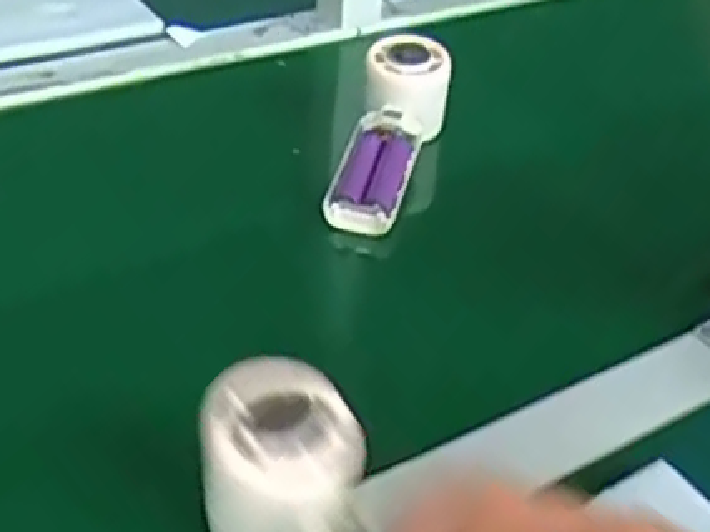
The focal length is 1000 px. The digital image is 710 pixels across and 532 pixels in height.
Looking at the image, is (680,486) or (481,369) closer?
(680,486)

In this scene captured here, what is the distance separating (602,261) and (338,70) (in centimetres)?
29.3

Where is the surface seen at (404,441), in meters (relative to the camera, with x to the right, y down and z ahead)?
(0.039, 0.138, 0.788)

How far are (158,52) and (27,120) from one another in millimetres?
129

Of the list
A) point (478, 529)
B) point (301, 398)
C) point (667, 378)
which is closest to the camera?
point (478, 529)

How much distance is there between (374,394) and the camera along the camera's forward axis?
2.587 feet

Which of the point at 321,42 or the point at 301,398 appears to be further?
the point at 321,42

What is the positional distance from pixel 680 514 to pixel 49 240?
0.439 metres

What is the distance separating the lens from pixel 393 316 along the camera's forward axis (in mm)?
766

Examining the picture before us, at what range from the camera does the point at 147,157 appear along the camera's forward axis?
2.354ft

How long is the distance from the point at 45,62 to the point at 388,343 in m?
0.328

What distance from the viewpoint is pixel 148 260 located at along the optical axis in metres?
0.717

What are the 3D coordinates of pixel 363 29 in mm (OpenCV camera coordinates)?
(7, -193, 815)

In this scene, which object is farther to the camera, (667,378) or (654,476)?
(667,378)

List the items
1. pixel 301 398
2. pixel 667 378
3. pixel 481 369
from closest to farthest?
1. pixel 301 398
2. pixel 667 378
3. pixel 481 369

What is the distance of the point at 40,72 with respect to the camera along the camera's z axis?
2.344ft

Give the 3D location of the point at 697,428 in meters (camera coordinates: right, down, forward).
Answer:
(0.159, 0.075, 0.464)

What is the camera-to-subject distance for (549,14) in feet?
2.863

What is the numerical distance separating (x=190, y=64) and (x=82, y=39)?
0.265ft

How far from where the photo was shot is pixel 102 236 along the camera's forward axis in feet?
2.259

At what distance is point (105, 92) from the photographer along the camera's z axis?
68.8 centimetres

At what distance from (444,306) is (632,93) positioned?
0.285 metres

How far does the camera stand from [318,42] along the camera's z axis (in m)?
0.797
